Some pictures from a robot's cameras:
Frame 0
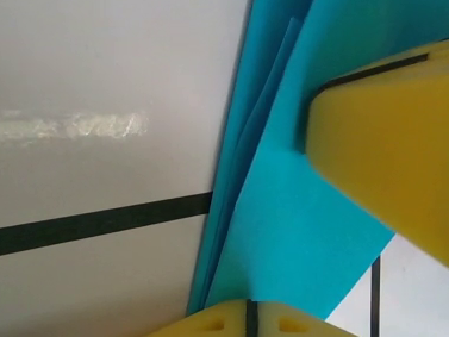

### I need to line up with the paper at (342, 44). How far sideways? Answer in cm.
right 2.1

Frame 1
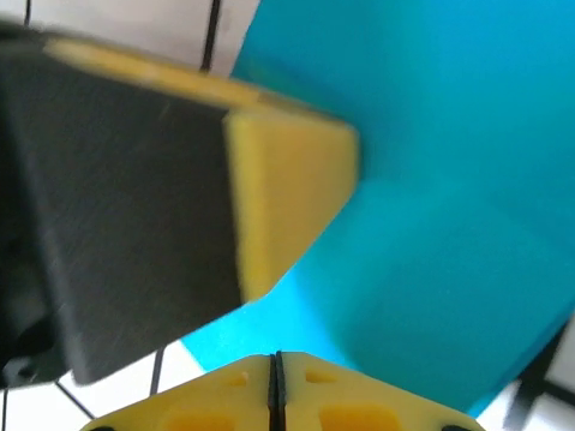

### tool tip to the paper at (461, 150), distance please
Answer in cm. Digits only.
5.8

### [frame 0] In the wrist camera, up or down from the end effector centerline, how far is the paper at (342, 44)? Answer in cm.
up 4.7

